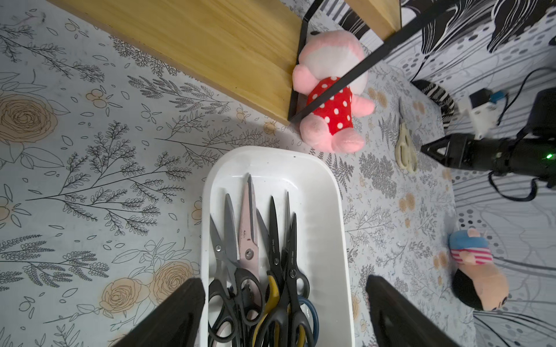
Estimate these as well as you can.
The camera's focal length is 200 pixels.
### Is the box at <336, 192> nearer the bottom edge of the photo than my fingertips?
No

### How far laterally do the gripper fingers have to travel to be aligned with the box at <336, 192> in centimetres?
Right: 7.1cm

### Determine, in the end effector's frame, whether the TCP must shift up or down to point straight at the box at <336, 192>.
Down

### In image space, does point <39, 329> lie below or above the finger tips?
Below

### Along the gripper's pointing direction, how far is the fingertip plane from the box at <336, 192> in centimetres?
15.1cm

